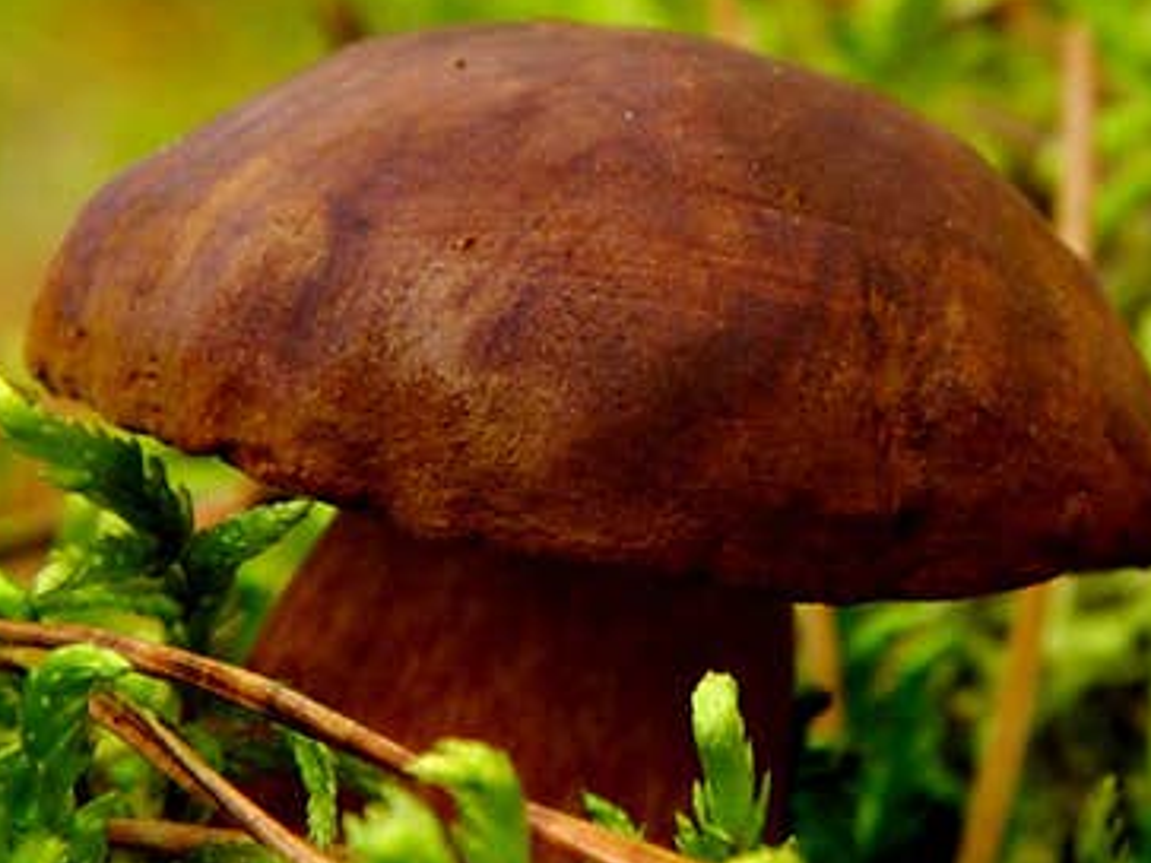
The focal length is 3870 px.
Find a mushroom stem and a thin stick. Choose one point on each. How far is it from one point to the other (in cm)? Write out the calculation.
Mushroom stem: pixel (531, 658), depth ~ 18.5 cm
Thin stick: pixel (588, 836), depth ~ 17.3 cm
Gap in the image plane ~ 0.8 cm
Depth gap = 18.5 - 17.3 = 1.2 cm
Distance = sqrt(gap in the image plane**2 + depth gap**2) = sqrt(0.8**2 + 1.2**2) = 1.4 cm
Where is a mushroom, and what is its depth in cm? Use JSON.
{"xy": [607, 375], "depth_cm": 16.4}
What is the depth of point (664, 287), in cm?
16.6
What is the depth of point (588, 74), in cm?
17.5
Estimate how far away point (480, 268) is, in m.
0.166
